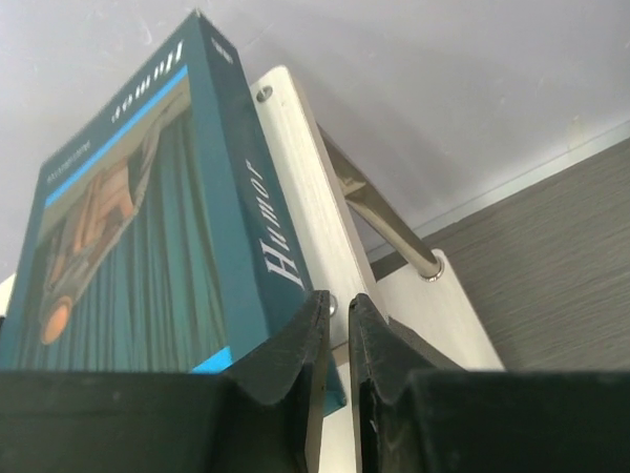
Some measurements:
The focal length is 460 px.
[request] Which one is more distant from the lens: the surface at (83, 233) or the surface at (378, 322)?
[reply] surface at (83, 233)
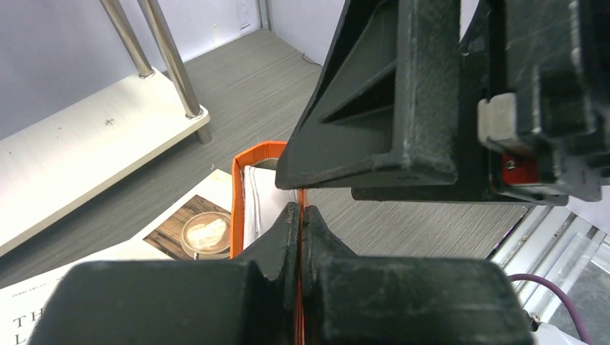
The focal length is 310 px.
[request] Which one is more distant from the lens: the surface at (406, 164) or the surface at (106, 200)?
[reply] surface at (106, 200)
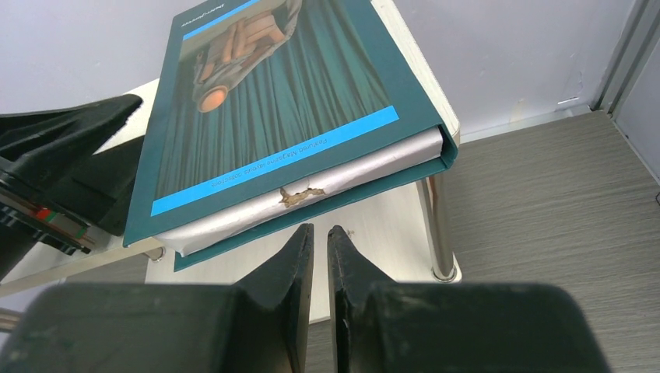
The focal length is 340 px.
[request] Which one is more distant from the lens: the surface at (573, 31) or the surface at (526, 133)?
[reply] surface at (526, 133)
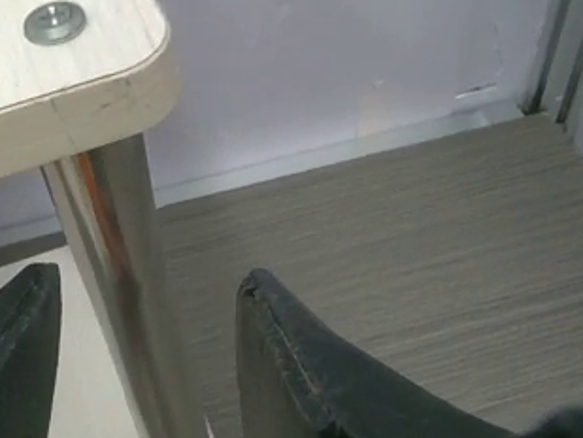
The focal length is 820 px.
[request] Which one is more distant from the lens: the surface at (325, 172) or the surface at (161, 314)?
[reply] surface at (325, 172)
